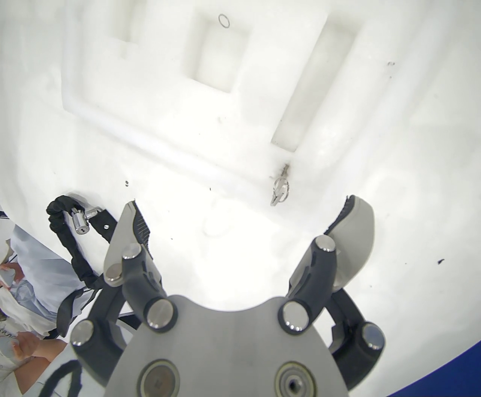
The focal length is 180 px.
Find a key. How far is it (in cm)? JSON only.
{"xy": [280, 186], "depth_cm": 16.1}
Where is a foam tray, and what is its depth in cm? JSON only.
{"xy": [263, 75], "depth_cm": 13.9}
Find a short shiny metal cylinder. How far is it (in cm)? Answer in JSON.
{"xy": [79, 221], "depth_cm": 27.8}
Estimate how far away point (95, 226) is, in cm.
29.0
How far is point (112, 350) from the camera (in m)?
0.06
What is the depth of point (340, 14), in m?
0.11
